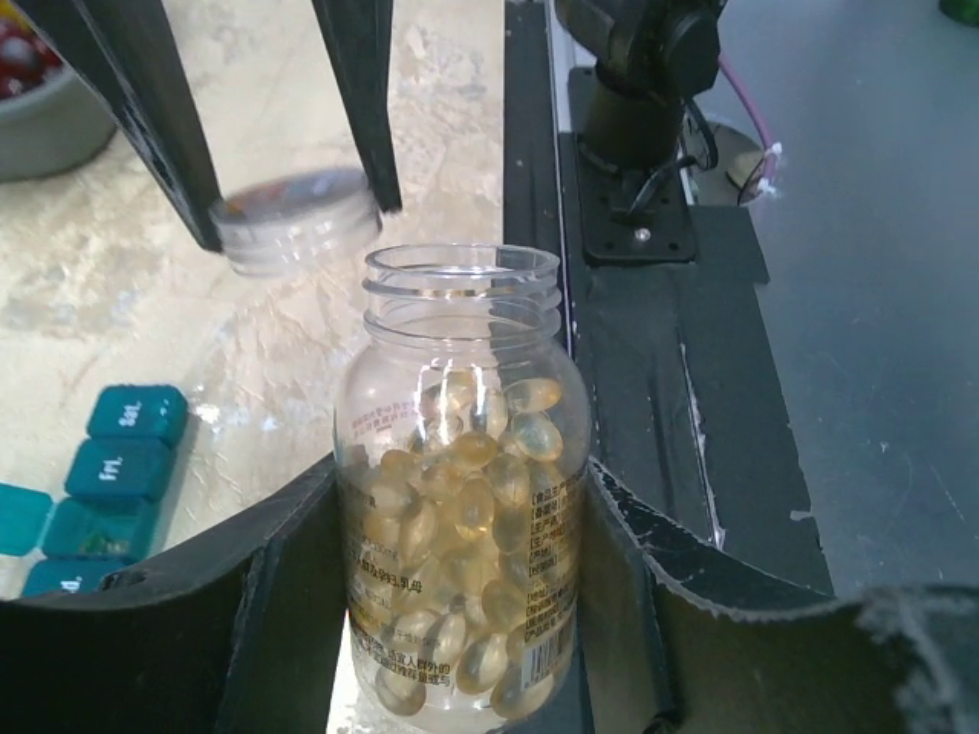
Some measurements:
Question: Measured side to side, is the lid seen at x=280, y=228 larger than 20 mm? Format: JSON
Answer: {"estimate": true}

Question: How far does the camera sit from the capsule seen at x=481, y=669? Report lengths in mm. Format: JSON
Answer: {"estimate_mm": 112}

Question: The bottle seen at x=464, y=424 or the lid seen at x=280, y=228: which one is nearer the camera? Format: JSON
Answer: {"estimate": "bottle"}

